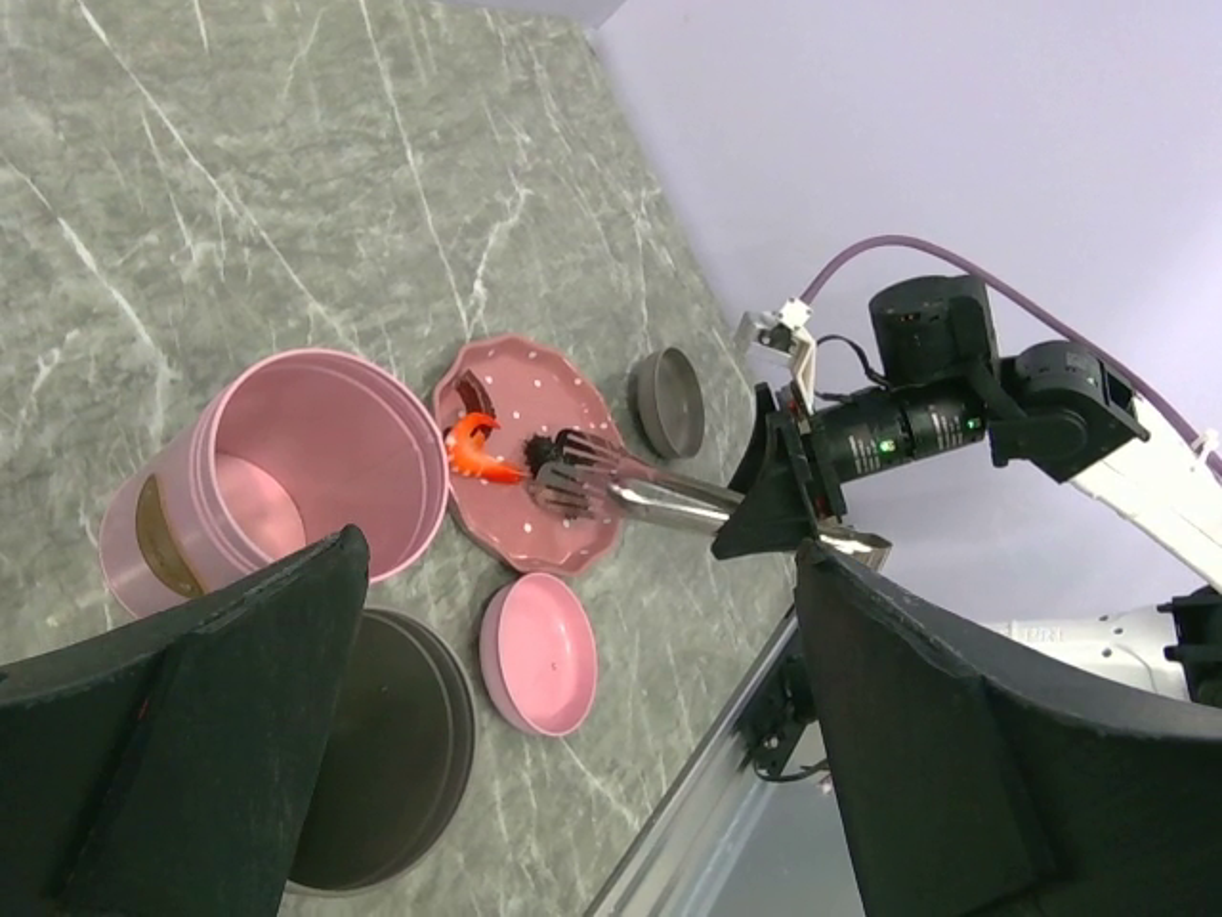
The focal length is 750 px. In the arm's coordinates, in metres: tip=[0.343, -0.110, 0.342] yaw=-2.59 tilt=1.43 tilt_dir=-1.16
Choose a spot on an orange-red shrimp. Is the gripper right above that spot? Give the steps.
Orange-red shrimp: pixel (464, 440)
Spot straight below the gripper: (134, 723)
Offset right in the picture ≈ 0.147 m
Offset up in the picture ≈ 0.206 m
Picture right, in the arm's axes = (cos(yaw), sin(yaw)) = (cos(-2.59), sin(-2.59)) = (-0.852, -0.524)
Picture up, in the arm's axes = (-sin(yaw), cos(yaw)) = (0.524, -0.852)
Move = offset right × picture right + offset up × picture up = 0.147 × (-0.852, -0.524) + 0.206 × (0.524, -0.852) = (-0.017, -0.253) m
Goal = tip + move = (0.343, -0.110) + (-0.017, -0.253) = (0.326, -0.363) m
Length of the move = √((-0.017)² + (-0.253)²) = 0.254 m
Lined up (within 0.02 m)? 0.254 ≥ 0.02, so no
